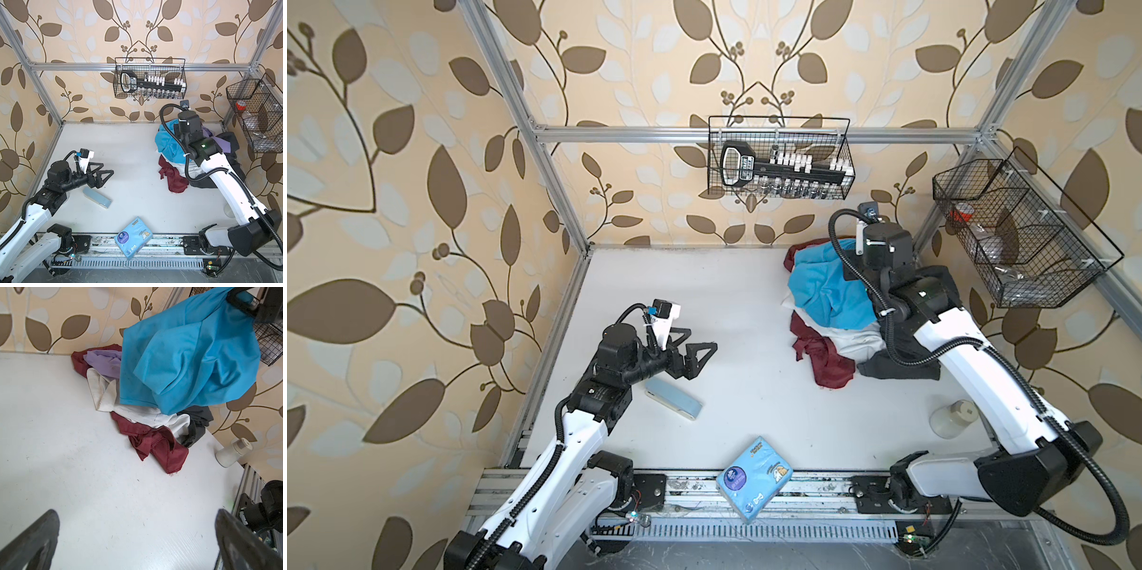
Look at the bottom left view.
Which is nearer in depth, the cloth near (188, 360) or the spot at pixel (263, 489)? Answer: The cloth near (188, 360) is closer.
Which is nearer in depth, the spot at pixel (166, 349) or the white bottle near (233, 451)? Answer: The spot at pixel (166, 349) is closer.
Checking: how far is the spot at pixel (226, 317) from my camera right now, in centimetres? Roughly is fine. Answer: Depth: 30 cm.
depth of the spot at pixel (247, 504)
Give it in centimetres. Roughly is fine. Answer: 53 cm or so.
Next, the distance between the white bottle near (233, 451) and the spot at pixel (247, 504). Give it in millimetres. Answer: approx 162 mm
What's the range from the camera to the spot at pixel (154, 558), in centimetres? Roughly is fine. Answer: 30 cm, roughly.
